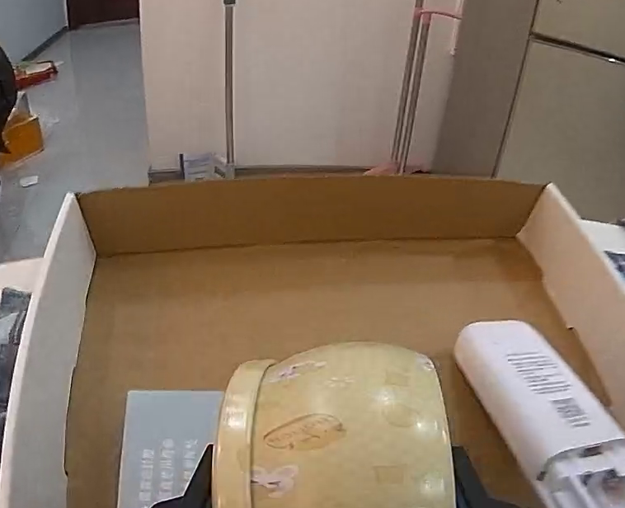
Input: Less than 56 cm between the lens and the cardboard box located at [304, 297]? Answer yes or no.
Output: Yes.
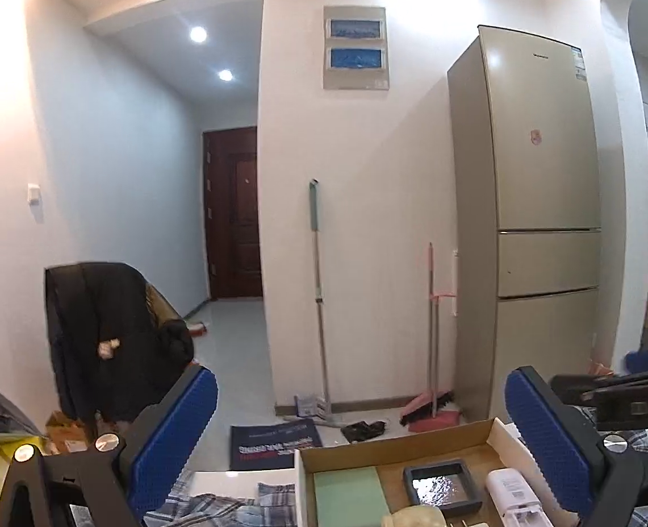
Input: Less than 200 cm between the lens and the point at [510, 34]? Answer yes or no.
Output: Yes.
